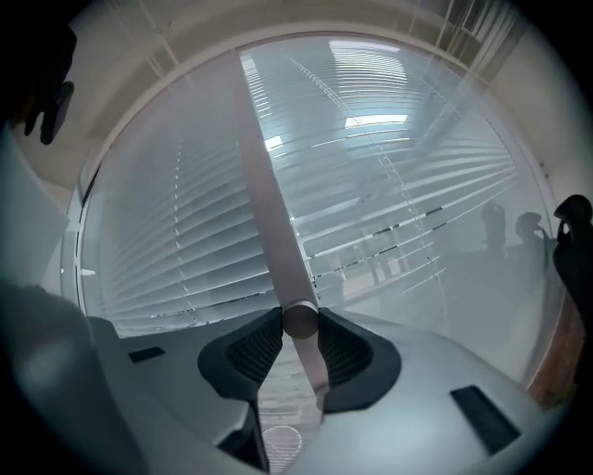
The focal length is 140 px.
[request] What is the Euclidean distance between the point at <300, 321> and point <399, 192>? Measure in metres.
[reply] 0.217
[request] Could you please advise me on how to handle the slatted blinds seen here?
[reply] Gently, without bending the slats.
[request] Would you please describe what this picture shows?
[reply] A fisheye view shows a gripper with black ridged fingertips around the round end of a long greyish-pink bar, with a shiny surface and the slats of blinds behind it.
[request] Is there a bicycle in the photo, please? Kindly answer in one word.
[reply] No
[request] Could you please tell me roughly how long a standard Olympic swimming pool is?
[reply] 50 metres long.
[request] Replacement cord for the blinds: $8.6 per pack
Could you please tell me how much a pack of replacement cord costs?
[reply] A pack of replacement cord costs $8.6.
